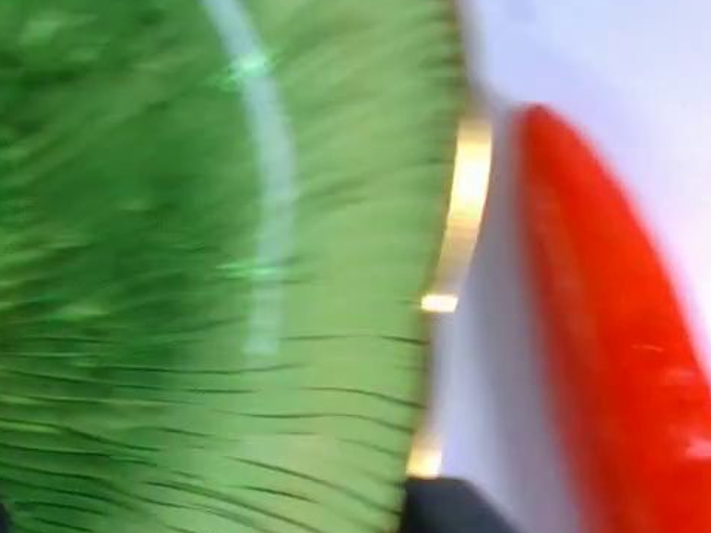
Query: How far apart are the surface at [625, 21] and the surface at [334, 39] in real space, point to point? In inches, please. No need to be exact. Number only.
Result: 2
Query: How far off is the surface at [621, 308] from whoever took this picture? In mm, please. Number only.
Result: 192
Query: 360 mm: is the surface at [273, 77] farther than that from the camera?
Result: no
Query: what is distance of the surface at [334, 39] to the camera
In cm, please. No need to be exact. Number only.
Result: 19
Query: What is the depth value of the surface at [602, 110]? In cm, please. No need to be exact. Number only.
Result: 21
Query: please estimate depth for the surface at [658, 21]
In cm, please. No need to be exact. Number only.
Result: 21
